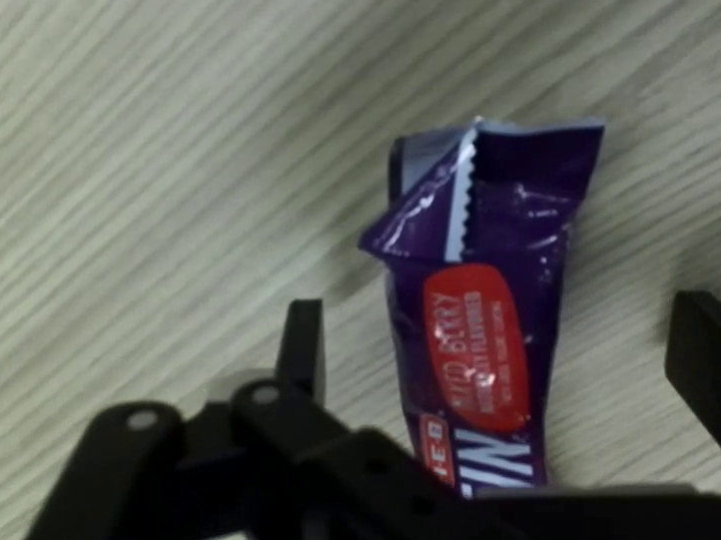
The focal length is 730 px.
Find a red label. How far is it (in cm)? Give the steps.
Pixel: (469, 309)
Edges: (432, 358), (523, 340)
Size in the image = sqrt((523 - 432)**2 + (358 - 340)**2) = 93 px
Actual size ~ 1.9 cm
Depth = focal length * actual size / size in the image = 730 * 1.9 / 93 = 14.9 cm
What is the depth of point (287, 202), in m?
0.18
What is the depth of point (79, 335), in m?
0.20
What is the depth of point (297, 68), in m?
0.17
